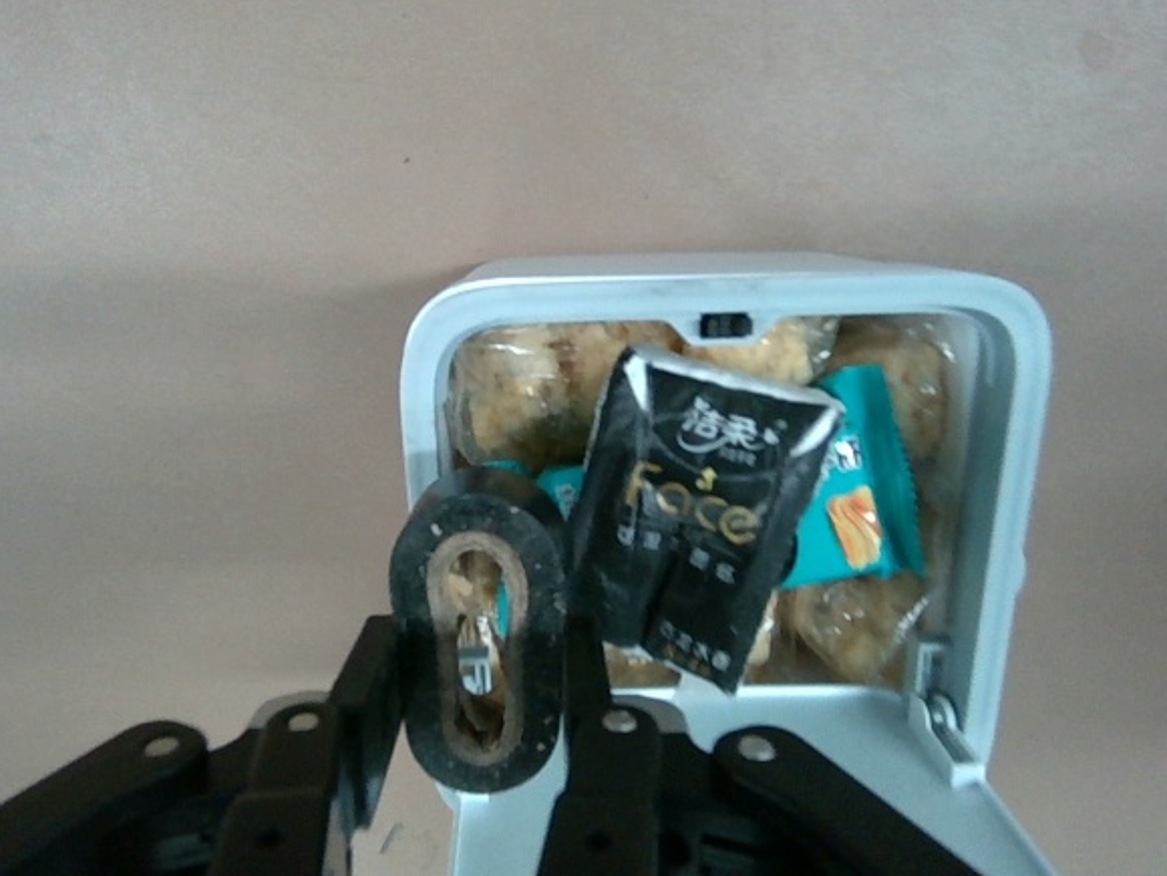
### If a detector's box slid from the teal snack packet at <860, 528> onto the black tape roll at <485, 508> by mistake, did it slide right or left?
1) right 2) left
2)

### If something were placed exactly halfway between the black tape roll at <485, 508> and the black packet at <705, 458>, would it appear to the right of the black tape roll at <485, 508>?
1) no 2) yes
2)

### Which direction, left or right, would you tug the teal snack packet at <860, 528> to get it farther from the middle of the image?
1) right 2) left
1)

